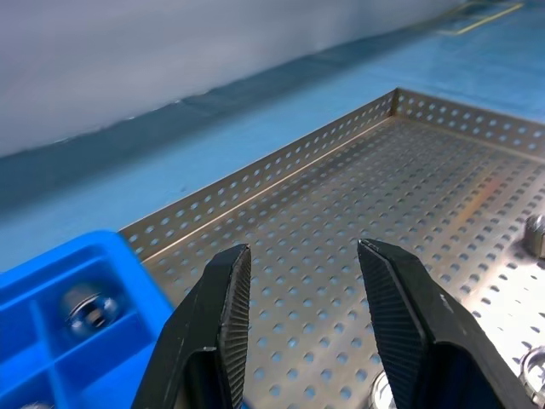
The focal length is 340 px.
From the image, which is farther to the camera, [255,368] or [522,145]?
[522,145]

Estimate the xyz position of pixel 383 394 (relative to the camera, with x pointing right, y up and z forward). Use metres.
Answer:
(0.061, -0.103, 0.181)

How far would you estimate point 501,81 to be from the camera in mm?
530

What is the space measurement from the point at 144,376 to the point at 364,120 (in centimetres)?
42.2

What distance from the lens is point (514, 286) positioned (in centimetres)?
24.4

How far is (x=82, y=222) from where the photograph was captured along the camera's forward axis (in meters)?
0.328

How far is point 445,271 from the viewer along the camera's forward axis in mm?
261

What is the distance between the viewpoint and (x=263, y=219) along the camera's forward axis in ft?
1.051

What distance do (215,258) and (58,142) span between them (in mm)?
502

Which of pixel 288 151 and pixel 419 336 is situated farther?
pixel 288 151

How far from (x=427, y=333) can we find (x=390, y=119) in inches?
17.54

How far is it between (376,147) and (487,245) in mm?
175

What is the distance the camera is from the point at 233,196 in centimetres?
33.2

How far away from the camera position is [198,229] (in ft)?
1.034

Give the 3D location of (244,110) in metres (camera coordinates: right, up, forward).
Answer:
(-0.043, 0.147, 0.513)

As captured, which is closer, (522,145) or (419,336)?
(419,336)

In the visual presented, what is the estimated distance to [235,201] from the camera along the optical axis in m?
0.334

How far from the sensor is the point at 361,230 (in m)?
0.302

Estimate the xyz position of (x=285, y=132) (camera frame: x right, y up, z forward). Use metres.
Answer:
(0.017, 0.096, 0.437)

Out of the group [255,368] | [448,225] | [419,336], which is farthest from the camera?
[448,225]

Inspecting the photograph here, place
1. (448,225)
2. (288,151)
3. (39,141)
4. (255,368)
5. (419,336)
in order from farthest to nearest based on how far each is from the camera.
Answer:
(39,141) > (288,151) > (448,225) > (255,368) > (419,336)

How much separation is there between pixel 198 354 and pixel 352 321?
19.2cm
